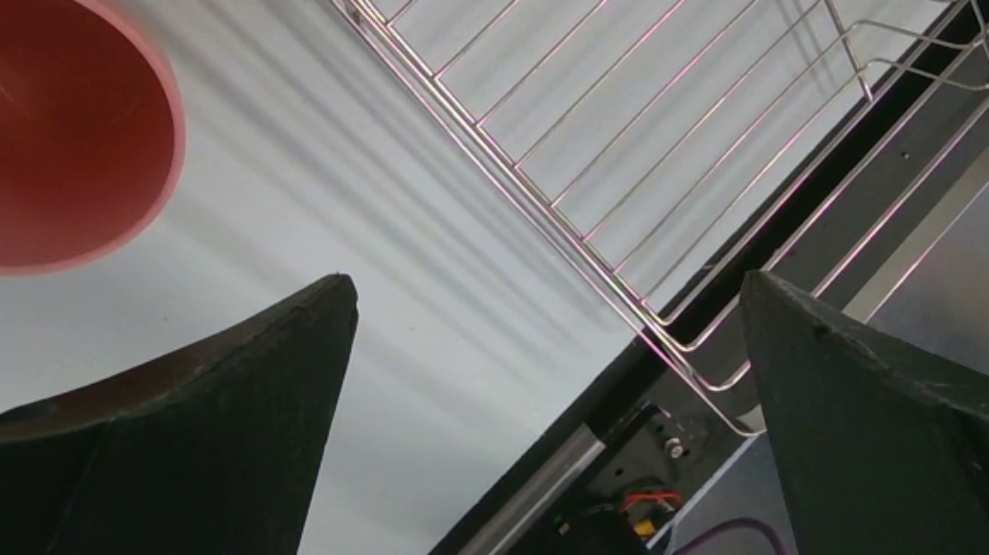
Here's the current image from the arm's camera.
[request] With sorted(objs, key=lambda o: -o.x), would the pink tumbler appear after or before a detection at the image's centre column? Answer in JSON.
[reply] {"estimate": "after"}
[request] Does the pink tumbler fall inside the right half of the frame? Answer in JSON.
[reply] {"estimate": "no"}
